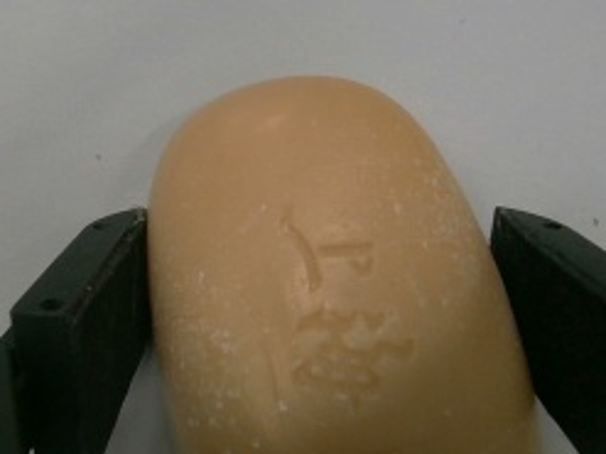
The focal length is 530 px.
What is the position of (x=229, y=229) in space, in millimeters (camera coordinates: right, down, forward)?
(-11, 0, 77)

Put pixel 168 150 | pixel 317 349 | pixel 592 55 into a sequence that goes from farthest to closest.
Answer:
pixel 592 55 → pixel 168 150 → pixel 317 349

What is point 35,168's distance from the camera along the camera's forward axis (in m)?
0.11

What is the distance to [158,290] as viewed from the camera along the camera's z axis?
0.258 feet

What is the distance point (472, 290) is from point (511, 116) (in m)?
0.06

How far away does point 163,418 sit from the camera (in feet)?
0.32

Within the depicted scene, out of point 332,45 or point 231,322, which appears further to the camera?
point 332,45

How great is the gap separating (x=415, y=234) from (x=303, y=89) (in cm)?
3.1

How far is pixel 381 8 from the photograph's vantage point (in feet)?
0.43

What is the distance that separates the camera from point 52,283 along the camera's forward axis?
6.8cm

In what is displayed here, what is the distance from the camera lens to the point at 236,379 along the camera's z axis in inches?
2.68

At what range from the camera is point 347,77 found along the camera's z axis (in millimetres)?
124

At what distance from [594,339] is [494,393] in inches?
0.58

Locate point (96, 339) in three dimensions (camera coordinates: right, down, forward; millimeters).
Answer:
(-27, 15, 68)

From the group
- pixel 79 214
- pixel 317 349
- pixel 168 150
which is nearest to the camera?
pixel 317 349

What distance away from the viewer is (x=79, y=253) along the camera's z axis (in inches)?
2.97

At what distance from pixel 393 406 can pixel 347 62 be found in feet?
0.28

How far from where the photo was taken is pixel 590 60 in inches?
5.12

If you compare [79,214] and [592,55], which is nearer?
[79,214]

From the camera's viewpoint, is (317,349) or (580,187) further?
(580,187)

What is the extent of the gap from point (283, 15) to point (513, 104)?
0.06 metres

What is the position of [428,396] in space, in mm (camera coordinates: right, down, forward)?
(16, 21, 69)

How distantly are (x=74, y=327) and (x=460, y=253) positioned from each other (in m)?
0.05
